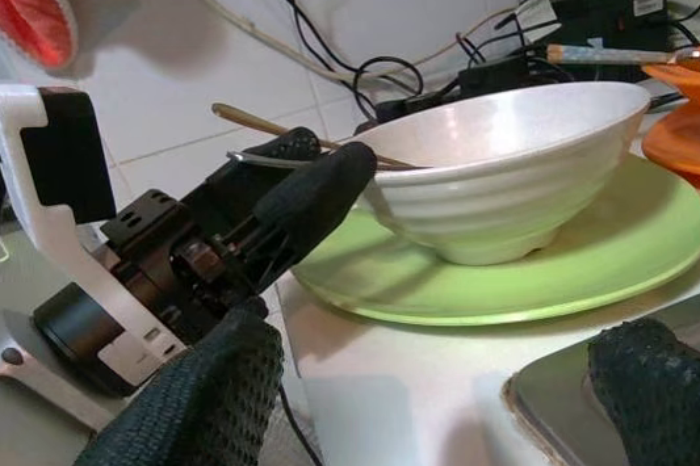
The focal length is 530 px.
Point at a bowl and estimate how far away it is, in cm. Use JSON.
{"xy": [519, 159], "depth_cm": 19.4}
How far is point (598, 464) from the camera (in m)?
0.14
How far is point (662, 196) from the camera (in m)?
0.27
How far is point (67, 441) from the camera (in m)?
0.18
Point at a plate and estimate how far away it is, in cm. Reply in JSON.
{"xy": [646, 227], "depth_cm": 24.9}
